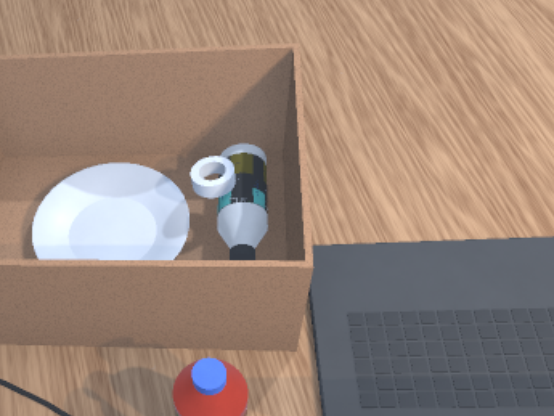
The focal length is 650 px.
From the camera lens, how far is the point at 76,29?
41.60 inches

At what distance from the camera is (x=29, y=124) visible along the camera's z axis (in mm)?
833

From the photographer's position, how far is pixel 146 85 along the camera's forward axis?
2.621 feet

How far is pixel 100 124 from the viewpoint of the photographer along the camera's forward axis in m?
0.842

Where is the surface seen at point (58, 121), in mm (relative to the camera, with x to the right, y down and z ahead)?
(-286, -116, 833)

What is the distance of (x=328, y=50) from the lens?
103.7cm

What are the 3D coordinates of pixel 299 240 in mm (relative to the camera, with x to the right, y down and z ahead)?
(19, 32, 652)

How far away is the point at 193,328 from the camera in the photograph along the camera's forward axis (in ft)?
2.225

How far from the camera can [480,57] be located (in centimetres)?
103.5

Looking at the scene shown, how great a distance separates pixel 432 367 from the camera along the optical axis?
711 millimetres

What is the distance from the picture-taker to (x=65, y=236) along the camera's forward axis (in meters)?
0.792

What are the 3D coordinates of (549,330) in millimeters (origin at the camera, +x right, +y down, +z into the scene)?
(280, 132, 748)
